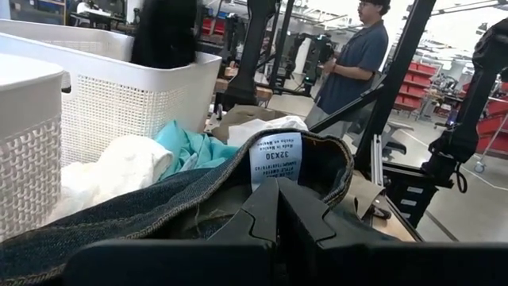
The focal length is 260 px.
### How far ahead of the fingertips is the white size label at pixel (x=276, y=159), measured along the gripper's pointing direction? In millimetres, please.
42 mm

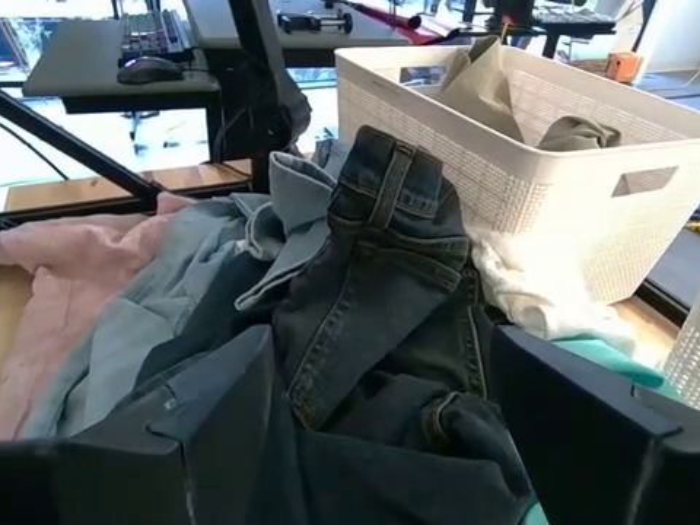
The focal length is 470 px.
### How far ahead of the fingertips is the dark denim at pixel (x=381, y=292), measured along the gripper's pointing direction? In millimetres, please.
198 mm

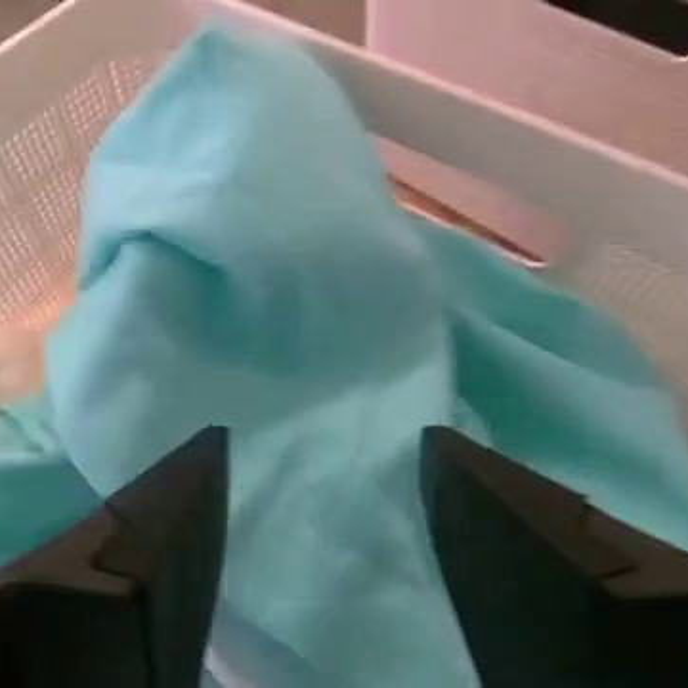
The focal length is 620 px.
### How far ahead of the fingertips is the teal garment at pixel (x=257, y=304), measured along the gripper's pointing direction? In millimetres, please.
62 mm

